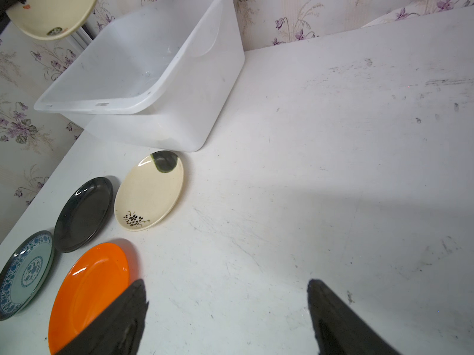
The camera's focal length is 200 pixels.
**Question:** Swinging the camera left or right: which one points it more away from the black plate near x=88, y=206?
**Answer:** right

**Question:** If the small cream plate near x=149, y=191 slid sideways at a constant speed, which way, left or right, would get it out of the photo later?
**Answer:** right

